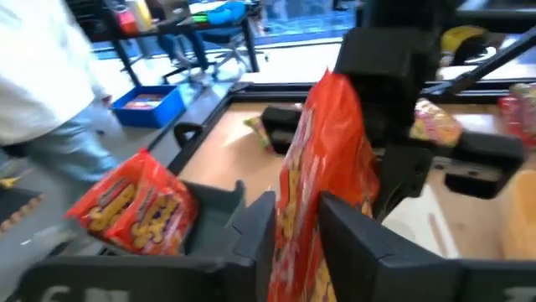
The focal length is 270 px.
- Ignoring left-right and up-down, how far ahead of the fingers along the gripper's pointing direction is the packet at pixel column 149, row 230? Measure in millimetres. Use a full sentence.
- The fingertips would come level with the packet at pixel column 149, row 230 after a forward move of 188 millimetres.
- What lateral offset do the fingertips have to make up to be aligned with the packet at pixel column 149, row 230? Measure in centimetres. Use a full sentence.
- For the fingers to line up with the packet at pixel column 149, row 230, the hand should shift 16.2 centimetres to the left.
